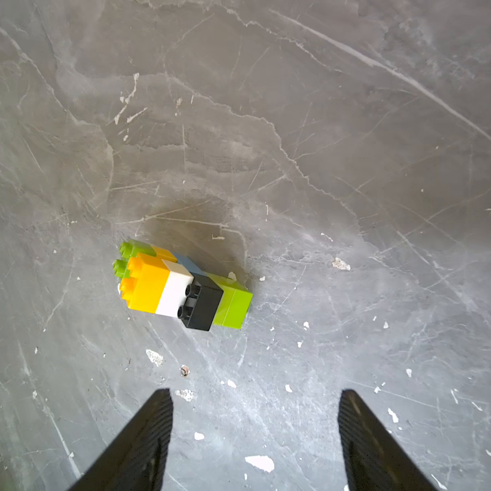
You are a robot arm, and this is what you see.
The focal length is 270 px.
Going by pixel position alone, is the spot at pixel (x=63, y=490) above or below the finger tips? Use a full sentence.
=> The spot at pixel (x=63, y=490) appears below the finger tips in the 2D image.
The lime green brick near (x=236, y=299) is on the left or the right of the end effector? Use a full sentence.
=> The side of the gripper that the lime green brick near (x=236, y=299) is on is the left.
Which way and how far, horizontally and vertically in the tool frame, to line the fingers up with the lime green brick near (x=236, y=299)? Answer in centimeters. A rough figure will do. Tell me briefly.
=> The gripper should go 1 cm left and 6 cm down.
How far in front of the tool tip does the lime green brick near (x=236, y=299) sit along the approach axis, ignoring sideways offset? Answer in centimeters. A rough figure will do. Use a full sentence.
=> The axial distance from the jaws to the lime green brick near (x=236, y=299) is 13 cm.
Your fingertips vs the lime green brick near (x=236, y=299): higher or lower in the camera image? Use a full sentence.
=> The fingertips are lower in the camera image.
